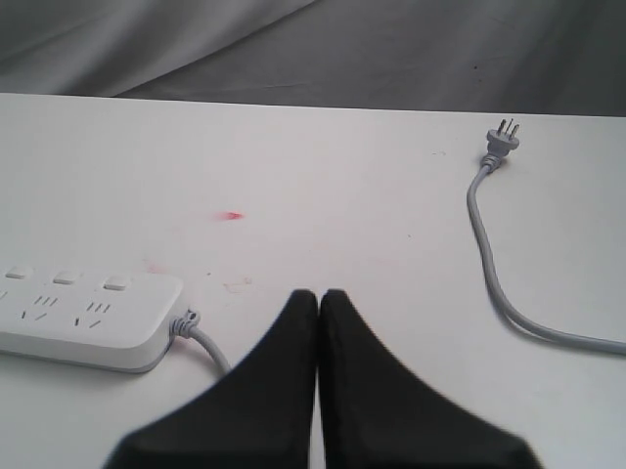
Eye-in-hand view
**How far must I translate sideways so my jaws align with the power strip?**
136 mm left.

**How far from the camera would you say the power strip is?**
About 321 mm.

